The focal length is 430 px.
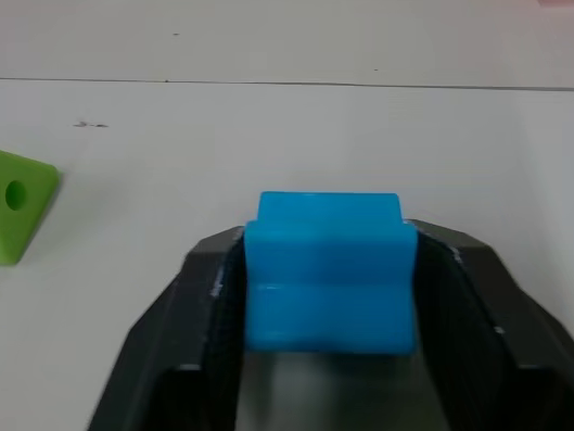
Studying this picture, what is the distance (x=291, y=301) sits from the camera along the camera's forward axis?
0.081 meters

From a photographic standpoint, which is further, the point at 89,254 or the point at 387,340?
the point at 89,254

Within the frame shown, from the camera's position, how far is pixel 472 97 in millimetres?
138

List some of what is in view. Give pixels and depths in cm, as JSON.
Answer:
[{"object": "blue block", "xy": [329, 270], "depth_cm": 8.1}]

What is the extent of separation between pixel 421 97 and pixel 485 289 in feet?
0.297

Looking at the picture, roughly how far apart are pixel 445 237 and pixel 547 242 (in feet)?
0.133

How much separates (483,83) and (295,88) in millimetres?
64

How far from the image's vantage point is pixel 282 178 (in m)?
0.121

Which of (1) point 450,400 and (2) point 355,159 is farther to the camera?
(2) point 355,159

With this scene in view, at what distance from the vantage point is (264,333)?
7.9 centimetres

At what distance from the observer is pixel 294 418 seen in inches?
3.30

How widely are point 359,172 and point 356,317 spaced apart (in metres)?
0.052

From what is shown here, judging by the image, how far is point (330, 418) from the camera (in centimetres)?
8.3

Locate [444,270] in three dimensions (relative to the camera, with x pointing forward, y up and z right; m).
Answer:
(0.076, -0.010, 0.028)

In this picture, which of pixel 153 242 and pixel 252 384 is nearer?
pixel 252 384

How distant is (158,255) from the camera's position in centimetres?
10.9

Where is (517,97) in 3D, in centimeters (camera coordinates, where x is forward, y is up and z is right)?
(13.6, 3.8, 7.5)

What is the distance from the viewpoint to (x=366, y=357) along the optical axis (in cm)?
9.0
